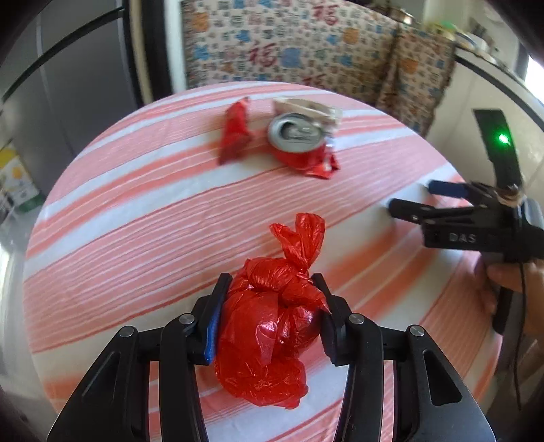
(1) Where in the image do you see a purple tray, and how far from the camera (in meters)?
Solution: There isn't a purple tray in this view.
(2) Locate a red wrapper with one point.
Solution: (235, 136)
